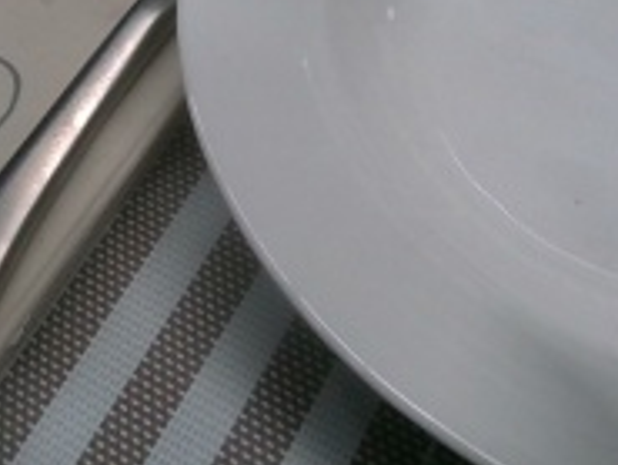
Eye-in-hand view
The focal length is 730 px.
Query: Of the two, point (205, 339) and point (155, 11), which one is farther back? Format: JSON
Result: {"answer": "point (155, 11)"}
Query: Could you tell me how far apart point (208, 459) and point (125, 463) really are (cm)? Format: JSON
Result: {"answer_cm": 1.6}
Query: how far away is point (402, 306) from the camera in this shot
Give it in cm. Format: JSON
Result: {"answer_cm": 12.2}
